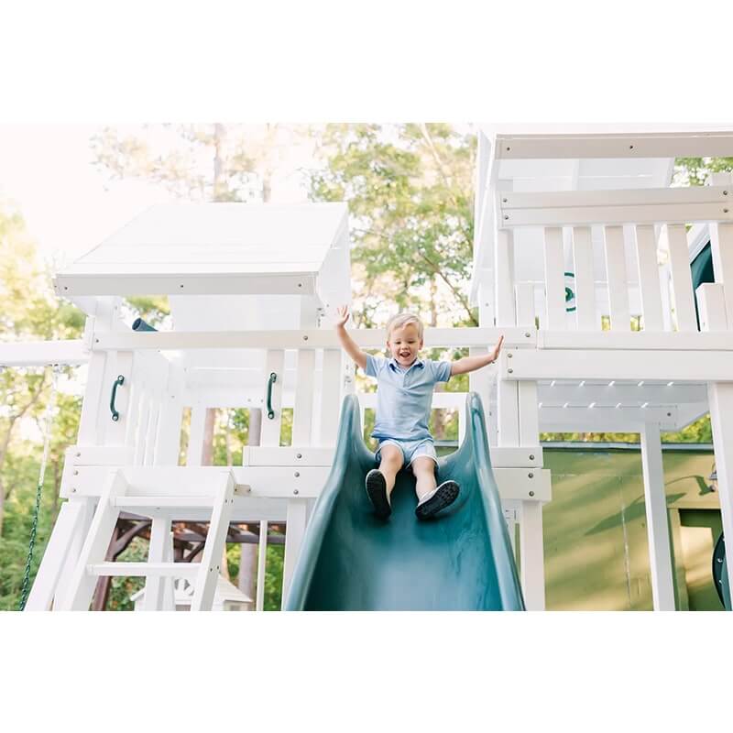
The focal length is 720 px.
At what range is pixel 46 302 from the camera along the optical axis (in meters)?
12.5

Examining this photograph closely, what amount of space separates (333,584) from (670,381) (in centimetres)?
170

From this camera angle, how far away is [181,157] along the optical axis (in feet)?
42.6

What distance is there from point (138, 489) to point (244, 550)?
826 centimetres

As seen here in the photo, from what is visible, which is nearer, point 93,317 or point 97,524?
point 97,524

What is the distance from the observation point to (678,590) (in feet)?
19.7

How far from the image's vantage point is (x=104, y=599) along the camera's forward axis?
8297 mm

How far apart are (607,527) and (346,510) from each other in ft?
14.1

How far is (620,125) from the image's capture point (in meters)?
3.99

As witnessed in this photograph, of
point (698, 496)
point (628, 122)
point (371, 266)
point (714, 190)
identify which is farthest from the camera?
point (371, 266)

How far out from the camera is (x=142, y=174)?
42.3 feet

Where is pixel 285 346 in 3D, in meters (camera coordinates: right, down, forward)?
(-0.37, -0.09, 3.31)

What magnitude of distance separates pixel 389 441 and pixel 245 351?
2052mm

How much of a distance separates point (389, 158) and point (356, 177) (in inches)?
27.0

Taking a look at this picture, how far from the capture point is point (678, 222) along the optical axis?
130 inches

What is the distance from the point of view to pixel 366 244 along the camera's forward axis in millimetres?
12555

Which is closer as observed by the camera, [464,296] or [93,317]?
[93,317]

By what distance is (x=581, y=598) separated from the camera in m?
6.23

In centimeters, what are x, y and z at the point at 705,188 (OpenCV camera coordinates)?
(154, -81, 329)

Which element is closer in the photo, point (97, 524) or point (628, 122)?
point (97, 524)

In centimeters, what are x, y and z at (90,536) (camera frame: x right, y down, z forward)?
(-108, 66, 281)

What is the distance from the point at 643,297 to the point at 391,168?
10110 mm

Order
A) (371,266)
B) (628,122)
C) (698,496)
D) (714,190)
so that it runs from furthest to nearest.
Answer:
(371,266) > (698,496) > (628,122) > (714,190)
